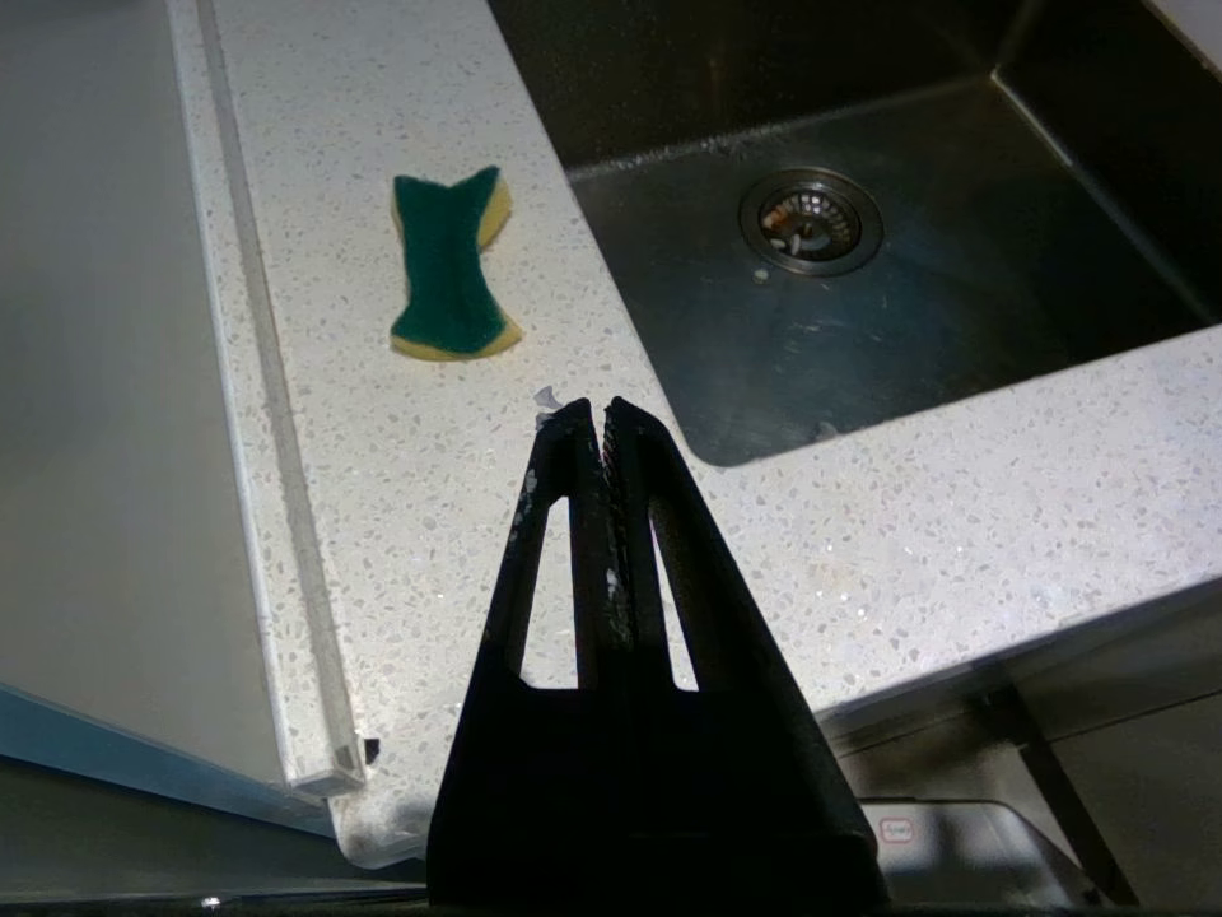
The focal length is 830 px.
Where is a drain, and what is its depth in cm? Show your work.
Location: (812, 224)
Edges: (741, 222), (881, 222)
Size in pixels = 881 - 741 = 140 px
Real size ~ 11.5 cm
Depth = focal length * real size / size in pixels = 830 * 11.5 / 140 = 68.2 cm
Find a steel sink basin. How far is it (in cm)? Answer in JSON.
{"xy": [931, 195], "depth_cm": 68.7}
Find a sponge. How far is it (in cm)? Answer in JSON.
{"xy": [451, 326], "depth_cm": 34.9}
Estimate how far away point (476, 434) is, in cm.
33.0
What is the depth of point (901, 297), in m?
0.640
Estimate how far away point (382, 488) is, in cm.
31.4
